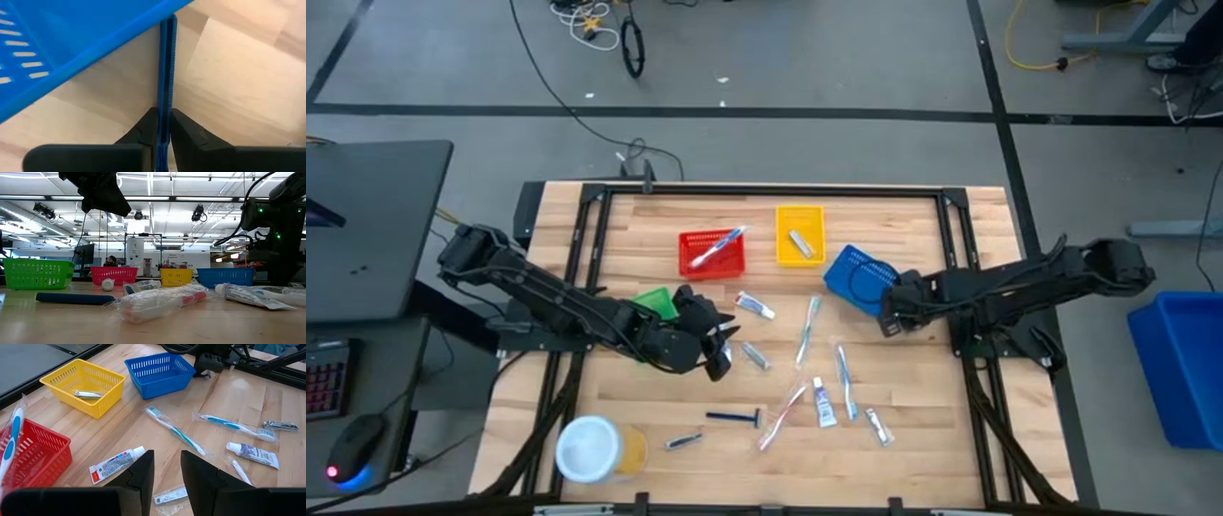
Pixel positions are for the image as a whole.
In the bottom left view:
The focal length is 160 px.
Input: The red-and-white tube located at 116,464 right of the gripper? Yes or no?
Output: No.
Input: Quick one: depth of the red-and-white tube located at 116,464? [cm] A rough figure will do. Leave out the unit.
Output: 27
